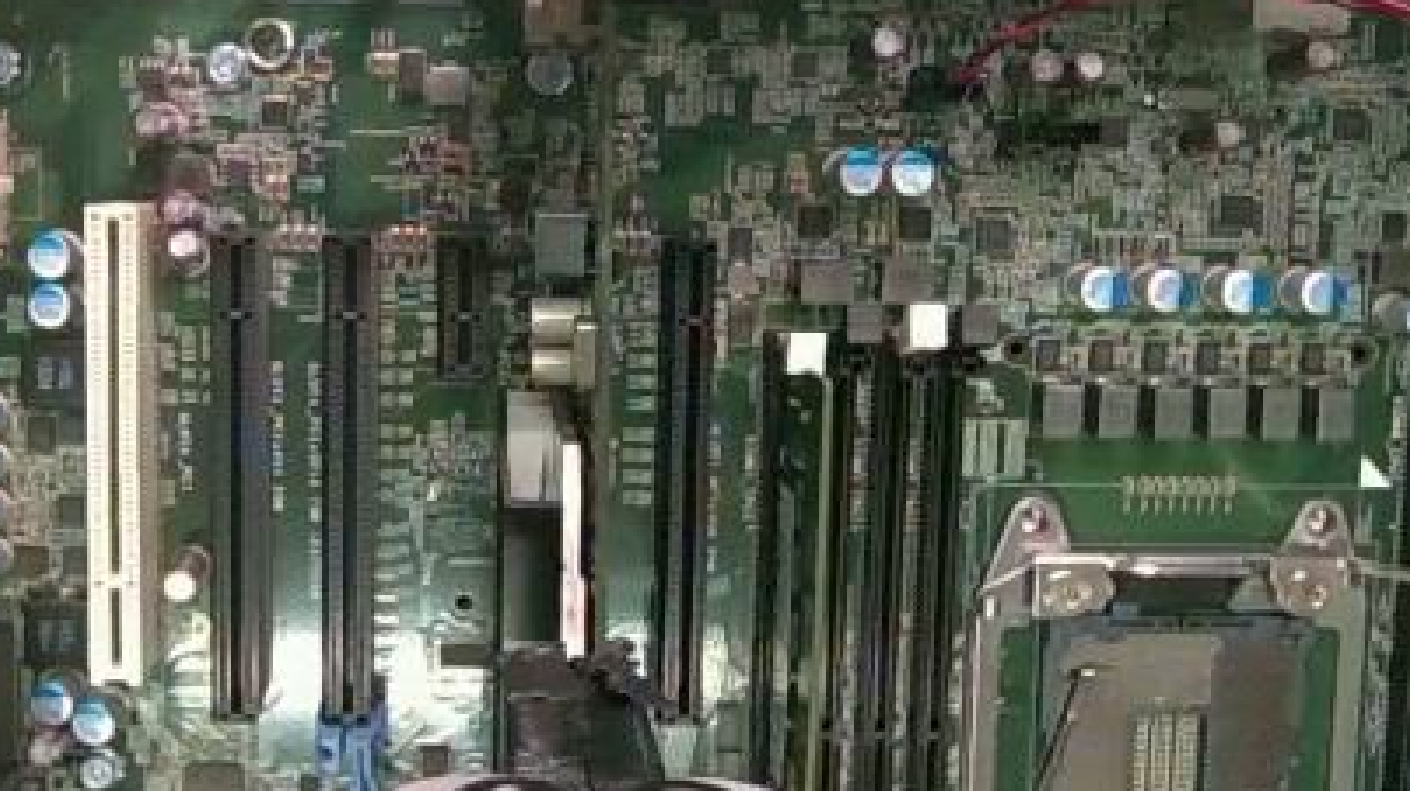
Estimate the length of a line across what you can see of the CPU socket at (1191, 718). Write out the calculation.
True span ~ 7.8 cm
Edges: (967, 705), (1362, 728)
Span in pixels = sqrt((1362 - 967)**2 + (728 - 705)**2) = 396 px
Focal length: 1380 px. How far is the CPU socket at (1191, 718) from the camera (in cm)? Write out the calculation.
Distance = focal length * true span / span in pixels = 1380 * 7.8 / 396 = 27.2 cm
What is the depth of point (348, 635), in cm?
25.7
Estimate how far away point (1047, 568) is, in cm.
25.7
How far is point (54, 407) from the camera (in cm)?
25.1
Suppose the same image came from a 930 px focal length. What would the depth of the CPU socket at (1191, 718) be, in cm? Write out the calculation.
Distance = focal length * true span / span in pixels = 930 * 7.8 / 396 = 18.3 cm
